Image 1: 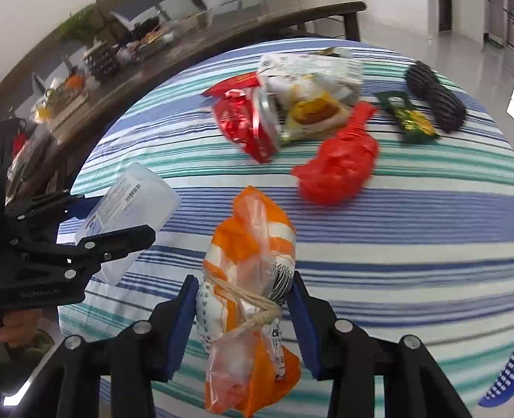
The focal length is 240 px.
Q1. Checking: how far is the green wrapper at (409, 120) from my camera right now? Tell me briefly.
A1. Somewhere near 8.0 inches.

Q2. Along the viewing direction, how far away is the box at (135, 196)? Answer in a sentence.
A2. The camera is 6.0 inches from the box at (135, 196).

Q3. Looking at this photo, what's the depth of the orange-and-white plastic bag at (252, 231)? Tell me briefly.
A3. 4.3 inches from the camera.

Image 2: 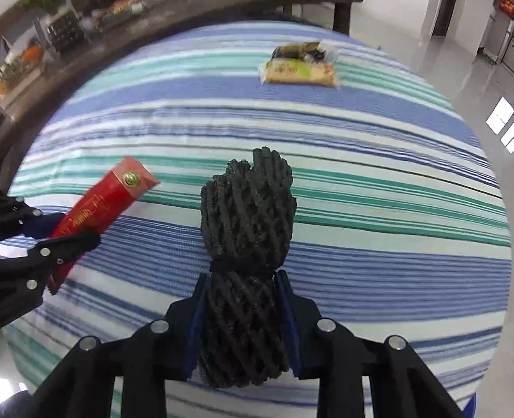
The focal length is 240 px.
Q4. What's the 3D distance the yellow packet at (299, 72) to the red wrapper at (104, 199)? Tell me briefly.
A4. Approximately 9.4 inches.

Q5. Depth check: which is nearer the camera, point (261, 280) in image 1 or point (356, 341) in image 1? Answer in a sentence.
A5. It looks like point (356, 341) in image 1 is nearer.

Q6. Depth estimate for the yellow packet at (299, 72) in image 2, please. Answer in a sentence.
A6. The yellow packet at (299, 72) in image 2 sits about 9.5 inches away.

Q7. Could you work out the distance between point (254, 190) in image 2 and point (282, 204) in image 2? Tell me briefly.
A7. roughly 0.6 inches

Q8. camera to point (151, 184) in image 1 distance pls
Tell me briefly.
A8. Depth: 6.2 inches.

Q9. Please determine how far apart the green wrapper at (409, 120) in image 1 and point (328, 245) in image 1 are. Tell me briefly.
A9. 6.5 inches or so.

